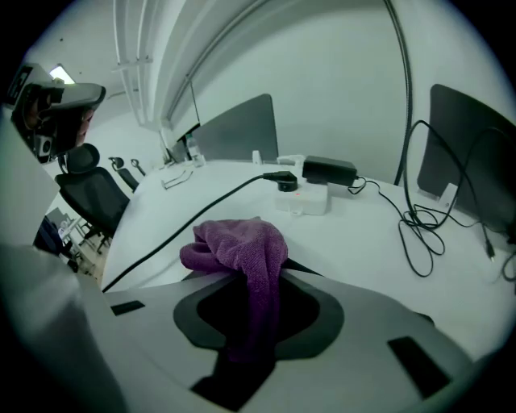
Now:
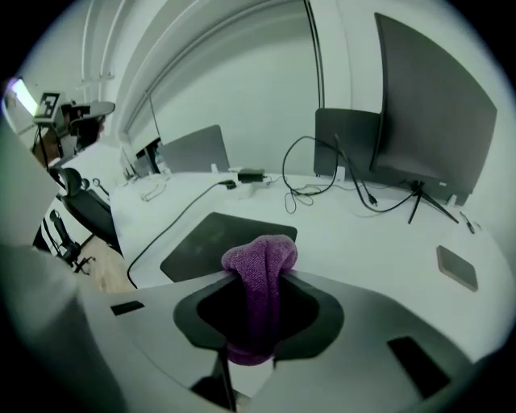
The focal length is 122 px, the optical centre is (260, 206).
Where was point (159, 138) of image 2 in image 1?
[198, 123]
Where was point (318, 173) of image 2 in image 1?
[420, 186]
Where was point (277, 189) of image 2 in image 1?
[375, 207]
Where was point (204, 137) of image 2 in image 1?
[250, 113]
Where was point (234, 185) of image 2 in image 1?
[294, 185]
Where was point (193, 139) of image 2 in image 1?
[233, 117]
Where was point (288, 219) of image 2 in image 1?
[415, 290]
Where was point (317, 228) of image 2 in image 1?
out of view
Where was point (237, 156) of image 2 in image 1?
[287, 147]
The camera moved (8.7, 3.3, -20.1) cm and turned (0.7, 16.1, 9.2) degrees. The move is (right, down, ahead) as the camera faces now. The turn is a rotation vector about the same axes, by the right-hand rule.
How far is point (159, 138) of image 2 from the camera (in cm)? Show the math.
Match in image 1: (198, 123)
Lens distortion: too large to triangulate
Estimated depth ≈ 119.2 cm
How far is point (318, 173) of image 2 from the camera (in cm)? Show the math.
Match in image 1: (420, 186)
Lens distortion: too large to triangulate
Estimated depth ≈ 44.7 cm
